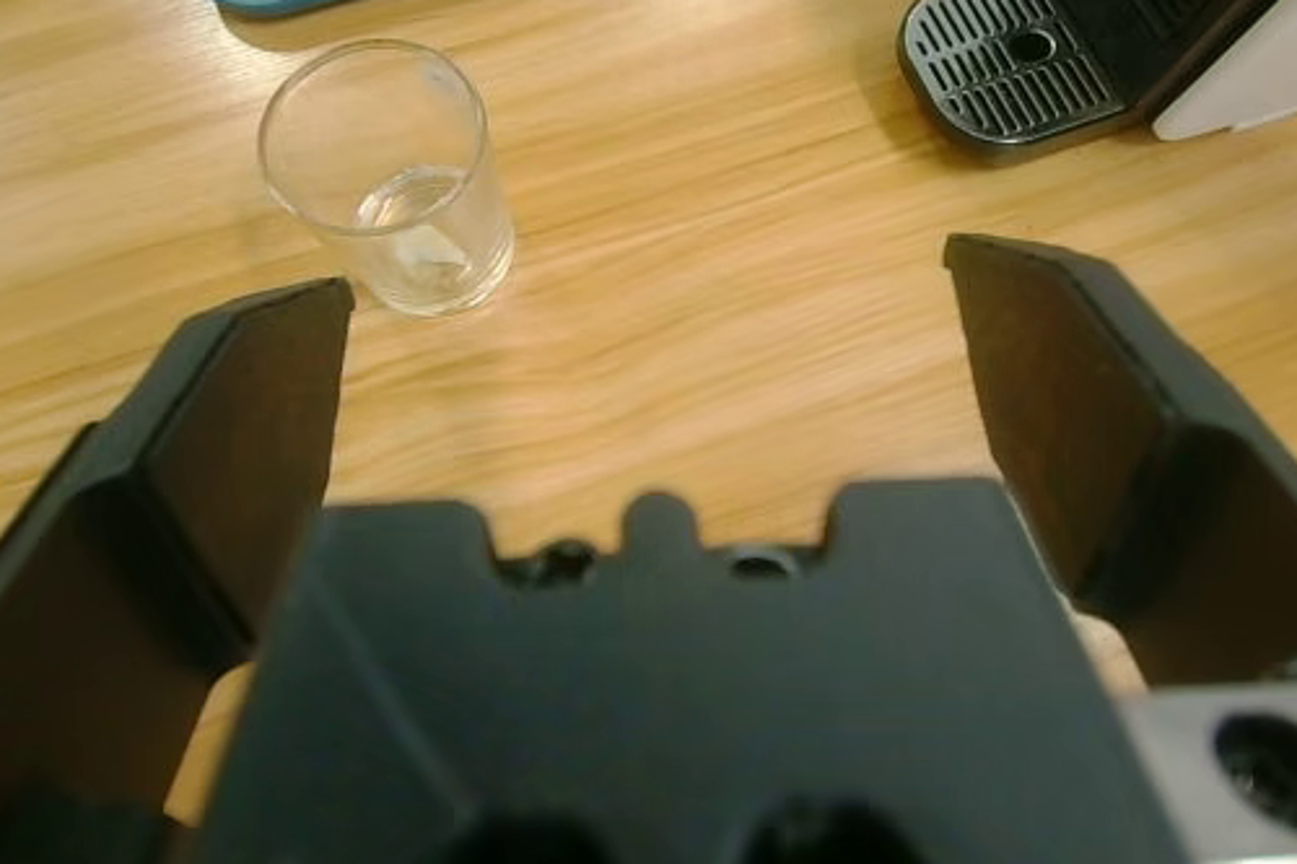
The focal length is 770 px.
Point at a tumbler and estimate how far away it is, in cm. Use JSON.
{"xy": [387, 175], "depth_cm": 31.6}
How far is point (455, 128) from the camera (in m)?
0.278
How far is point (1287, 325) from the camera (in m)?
0.315
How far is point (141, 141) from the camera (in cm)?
33.7
